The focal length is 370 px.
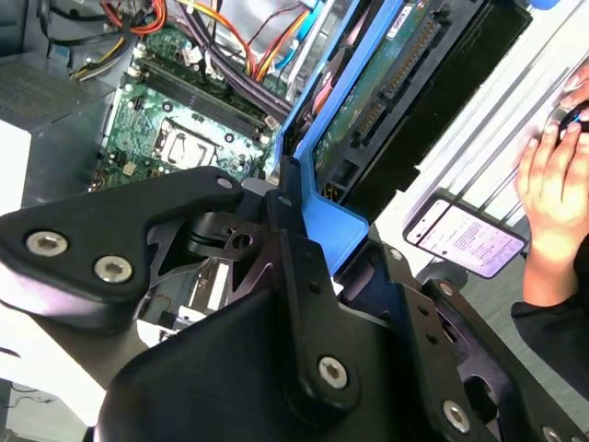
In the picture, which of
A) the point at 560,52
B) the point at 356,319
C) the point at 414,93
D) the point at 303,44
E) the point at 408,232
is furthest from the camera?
the point at 408,232

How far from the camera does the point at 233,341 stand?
7.0 cm

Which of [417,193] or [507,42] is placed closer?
[507,42]

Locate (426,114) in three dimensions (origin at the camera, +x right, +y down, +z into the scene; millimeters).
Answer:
(41, -32, 112)

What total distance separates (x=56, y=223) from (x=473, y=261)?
540 millimetres

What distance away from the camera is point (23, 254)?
0.202ft

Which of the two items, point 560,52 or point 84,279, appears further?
point 560,52

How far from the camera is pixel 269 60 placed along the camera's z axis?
1.053 feet

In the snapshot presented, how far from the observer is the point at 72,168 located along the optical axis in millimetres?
382

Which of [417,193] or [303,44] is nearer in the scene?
[303,44]

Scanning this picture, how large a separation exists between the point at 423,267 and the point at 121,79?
1.513 ft

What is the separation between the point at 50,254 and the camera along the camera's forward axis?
0.210ft

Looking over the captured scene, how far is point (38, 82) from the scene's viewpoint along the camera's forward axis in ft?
1.097

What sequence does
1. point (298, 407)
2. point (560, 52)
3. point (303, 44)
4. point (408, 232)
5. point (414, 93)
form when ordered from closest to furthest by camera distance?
point (298, 407) < point (414, 93) < point (303, 44) < point (560, 52) < point (408, 232)

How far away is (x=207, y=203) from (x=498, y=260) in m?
0.521

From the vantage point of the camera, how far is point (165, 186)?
0.095 m

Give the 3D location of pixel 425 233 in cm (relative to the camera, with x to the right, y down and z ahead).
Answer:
(17.7, 1.9, 48.7)

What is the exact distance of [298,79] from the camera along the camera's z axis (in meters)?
0.370

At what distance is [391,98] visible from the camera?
0.376ft

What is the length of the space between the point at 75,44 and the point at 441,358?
0.410 m

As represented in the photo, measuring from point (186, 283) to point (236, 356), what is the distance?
393mm

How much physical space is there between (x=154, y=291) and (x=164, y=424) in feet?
1.198

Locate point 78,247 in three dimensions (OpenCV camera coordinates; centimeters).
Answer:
(-4.0, 0.5, 6.8)
